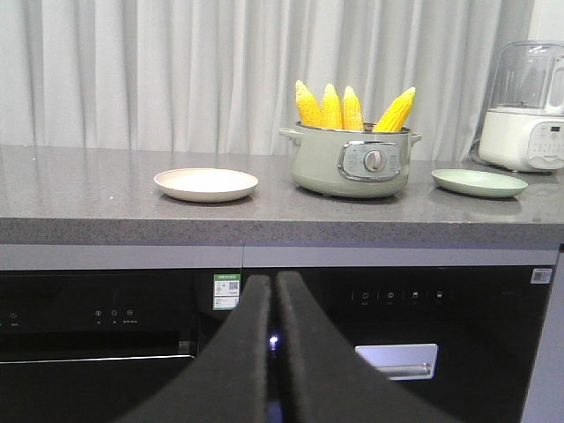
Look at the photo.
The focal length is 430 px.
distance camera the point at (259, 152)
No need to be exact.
It's 131 cm away.

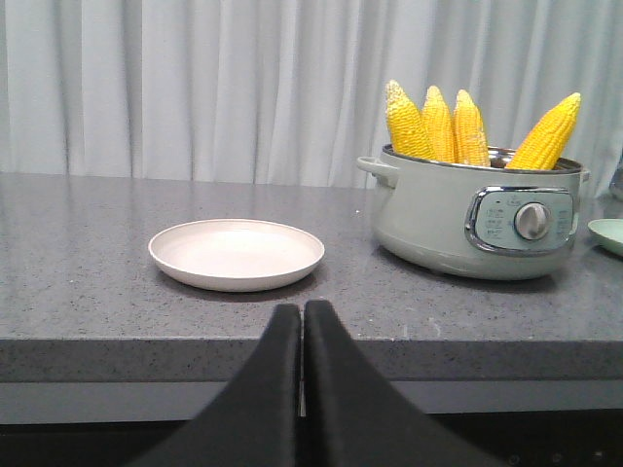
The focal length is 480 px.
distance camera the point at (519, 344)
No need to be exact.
It's 43 cm away.

